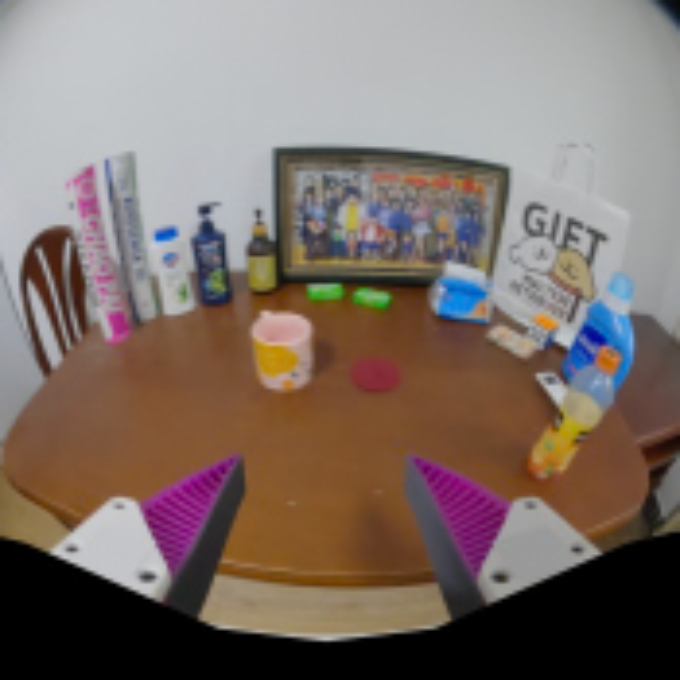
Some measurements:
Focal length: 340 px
Prompt: At which pixel can you see a white bottle, and how far away, in cm? If something is missing from the image, reply "not visible".
Response: (169,273), 68 cm

Prompt: Locate a small dark bottle and estimate the distance from the camera (cm). If something is missing from the image, reply "not visible".
Response: (262,254), 76 cm

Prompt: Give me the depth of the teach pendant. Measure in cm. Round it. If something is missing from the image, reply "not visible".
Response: not visible

